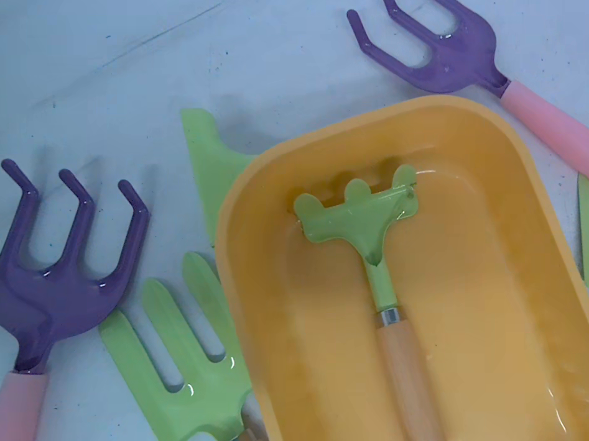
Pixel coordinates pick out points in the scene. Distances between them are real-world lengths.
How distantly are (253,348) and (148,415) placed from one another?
10.2cm

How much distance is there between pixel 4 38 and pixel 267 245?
0.213 meters

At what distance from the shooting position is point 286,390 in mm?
221

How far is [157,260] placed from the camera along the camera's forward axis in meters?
0.287

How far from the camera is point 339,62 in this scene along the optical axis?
0.293 m

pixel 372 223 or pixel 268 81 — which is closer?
pixel 372 223

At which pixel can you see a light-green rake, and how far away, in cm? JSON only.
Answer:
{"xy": [384, 290], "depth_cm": 24.1}

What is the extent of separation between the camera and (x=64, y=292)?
11.31 inches

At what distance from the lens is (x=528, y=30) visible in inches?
10.70

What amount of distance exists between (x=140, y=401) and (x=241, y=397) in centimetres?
5.6

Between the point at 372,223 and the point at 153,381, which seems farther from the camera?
the point at 153,381

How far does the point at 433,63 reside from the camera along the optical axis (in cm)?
27.5

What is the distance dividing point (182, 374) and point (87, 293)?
7.0 centimetres

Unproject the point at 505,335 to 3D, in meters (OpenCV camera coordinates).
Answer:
(0.128, 0.066, 0.230)

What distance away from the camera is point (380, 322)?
0.242 m

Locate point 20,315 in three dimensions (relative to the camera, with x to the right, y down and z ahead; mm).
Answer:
(-146, 52, 291)

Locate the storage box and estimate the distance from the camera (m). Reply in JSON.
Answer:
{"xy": [518, 328], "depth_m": 0.228}

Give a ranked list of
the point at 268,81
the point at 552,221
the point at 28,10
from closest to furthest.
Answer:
the point at 552,221 → the point at 268,81 → the point at 28,10

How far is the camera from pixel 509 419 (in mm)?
220
